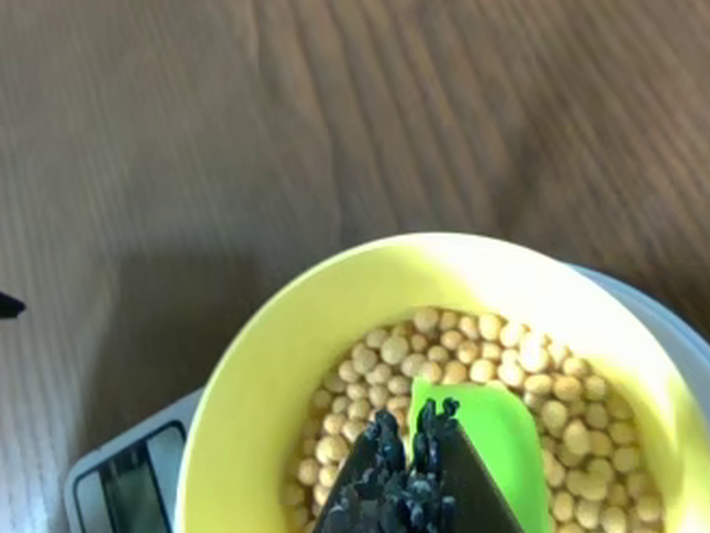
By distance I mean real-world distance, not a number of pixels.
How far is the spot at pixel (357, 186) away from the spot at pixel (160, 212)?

0.088 meters

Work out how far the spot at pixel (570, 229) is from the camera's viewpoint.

0.233 meters

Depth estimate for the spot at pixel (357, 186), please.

0.266 meters

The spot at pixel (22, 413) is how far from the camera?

0.301 meters

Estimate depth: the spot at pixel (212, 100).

0.300 meters

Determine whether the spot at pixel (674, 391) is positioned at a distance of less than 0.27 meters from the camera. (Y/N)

Y

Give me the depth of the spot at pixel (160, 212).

0.297 meters

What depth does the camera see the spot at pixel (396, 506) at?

0.077 meters

